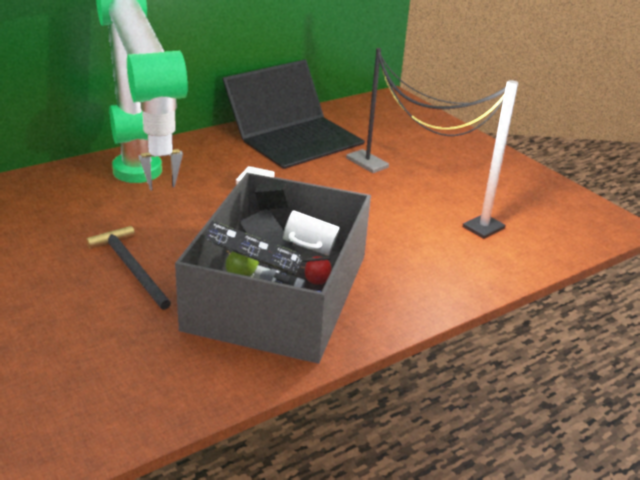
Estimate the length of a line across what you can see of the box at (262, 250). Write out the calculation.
Physical size ≈ 18.9 cm
Opposite edges: (208, 230), (298, 264)
Size in the image = sqrt((298 - 208)^2 + (264 - 230)^2) = 96 px
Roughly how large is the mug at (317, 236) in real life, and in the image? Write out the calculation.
Physical size ≈ 10.8 cm
Opposite edges: (287, 225), (334, 242)
Size in the image = sqrt((334 - 287)^2 + (242 - 225)^2) = 50 px
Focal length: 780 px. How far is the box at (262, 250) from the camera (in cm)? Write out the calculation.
Depth = focal length * physical size / size in the image = 780 * 18.9 / 96 = 153.6 cm
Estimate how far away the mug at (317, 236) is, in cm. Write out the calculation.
Depth = focal length * physical size / size in the image = 780 * 10.8 / 50 = 168.5 cm
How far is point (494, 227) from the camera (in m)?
1.99
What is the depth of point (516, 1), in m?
4.29
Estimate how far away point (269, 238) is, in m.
1.74
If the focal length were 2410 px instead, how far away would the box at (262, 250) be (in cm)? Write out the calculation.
Depth = focal length * physical size / size in the image = 2410 * 18.9 / 96 = 474.5 cm
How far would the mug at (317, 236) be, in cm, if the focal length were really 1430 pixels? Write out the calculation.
Depth = focal length * physical size / size in the image = 1430 * 10.8 / 50 = 308.9 cm
